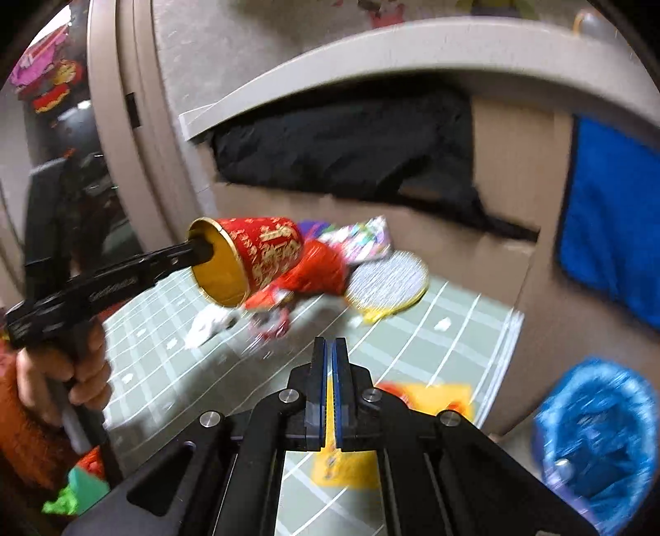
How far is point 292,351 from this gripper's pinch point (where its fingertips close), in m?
0.169

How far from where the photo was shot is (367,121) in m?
0.271

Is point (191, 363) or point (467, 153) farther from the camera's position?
point (191, 363)

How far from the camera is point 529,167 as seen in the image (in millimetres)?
171

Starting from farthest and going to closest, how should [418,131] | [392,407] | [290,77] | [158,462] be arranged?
1. [290,77]
2. [418,131]
3. [392,407]
4. [158,462]

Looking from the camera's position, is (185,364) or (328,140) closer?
(185,364)

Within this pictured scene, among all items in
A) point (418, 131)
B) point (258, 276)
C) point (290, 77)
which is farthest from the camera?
point (290, 77)

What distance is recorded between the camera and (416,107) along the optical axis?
21.9 centimetres

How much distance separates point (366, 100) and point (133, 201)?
0.806 metres

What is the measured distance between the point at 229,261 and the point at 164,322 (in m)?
0.285

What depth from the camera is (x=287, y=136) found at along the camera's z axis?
0.369 meters

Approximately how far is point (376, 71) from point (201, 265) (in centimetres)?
26.7

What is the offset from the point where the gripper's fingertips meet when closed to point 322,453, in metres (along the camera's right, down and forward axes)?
(-0.006, 0.117, 0.055)

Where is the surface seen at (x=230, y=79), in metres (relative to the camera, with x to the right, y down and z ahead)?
(-0.363, -0.740, 0.667)

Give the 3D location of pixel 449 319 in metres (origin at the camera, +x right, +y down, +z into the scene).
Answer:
(0.141, 0.047, 0.269)

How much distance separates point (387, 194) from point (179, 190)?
0.744 m

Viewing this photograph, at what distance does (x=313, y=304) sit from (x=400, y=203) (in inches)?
7.14

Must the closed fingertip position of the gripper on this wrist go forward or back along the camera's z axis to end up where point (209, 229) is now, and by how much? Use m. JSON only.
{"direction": "forward", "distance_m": 0.044}

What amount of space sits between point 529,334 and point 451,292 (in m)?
0.132

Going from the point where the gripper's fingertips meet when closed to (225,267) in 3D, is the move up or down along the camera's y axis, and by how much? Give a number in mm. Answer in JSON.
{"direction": "up", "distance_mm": 46}

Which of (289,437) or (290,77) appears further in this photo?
(290,77)

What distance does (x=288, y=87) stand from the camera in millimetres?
294

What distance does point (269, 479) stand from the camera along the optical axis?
0.044m

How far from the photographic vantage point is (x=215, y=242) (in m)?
0.186

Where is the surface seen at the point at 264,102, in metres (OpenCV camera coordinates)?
(-0.109, -0.304, 0.347)

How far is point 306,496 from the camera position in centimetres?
15.3

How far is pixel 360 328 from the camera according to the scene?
0.964 ft
